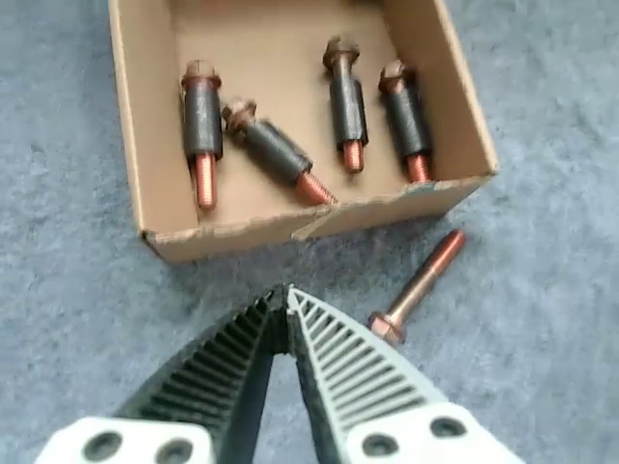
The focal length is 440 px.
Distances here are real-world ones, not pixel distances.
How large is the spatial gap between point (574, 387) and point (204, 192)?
0.682ft

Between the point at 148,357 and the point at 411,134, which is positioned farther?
the point at 411,134

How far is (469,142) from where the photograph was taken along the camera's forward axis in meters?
0.204

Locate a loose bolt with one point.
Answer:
(418, 286)

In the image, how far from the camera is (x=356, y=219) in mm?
206

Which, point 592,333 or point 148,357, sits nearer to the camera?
point 148,357

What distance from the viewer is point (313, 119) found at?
9.65 inches

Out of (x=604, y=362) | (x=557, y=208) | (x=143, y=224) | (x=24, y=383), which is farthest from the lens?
(x=557, y=208)

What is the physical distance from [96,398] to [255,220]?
0.109 meters

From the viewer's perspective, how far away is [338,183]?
0.235 meters

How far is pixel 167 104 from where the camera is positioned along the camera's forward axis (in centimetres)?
21.5

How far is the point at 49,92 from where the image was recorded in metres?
0.234

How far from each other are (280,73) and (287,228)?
0.352 feet

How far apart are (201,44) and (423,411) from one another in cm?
23.5

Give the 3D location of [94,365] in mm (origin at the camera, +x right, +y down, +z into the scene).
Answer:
(-97, 60, 198)

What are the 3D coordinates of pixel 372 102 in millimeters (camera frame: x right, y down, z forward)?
(37, -76, 253)

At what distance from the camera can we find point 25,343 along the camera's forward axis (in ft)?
0.647

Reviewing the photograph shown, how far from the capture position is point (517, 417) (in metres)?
0.211
